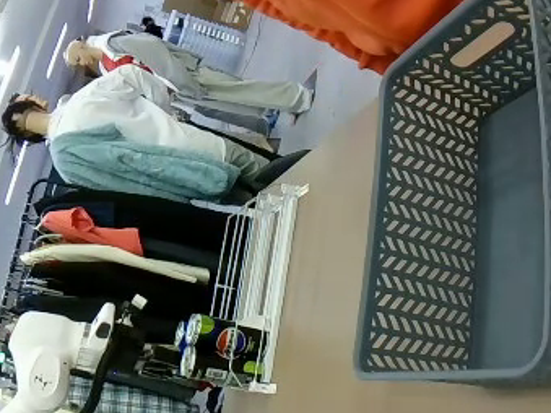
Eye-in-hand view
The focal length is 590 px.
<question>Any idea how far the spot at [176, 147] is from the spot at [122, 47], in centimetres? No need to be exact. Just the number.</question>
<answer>96</answer>
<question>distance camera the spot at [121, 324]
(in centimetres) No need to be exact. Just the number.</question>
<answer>97</answer>
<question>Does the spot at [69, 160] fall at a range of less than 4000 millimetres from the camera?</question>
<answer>Yes.</answer>
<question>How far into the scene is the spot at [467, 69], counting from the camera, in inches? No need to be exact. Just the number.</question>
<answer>22</answer>
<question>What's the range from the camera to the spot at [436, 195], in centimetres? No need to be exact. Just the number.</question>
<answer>55</answer>
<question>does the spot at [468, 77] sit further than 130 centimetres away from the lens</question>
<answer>No.</answer>
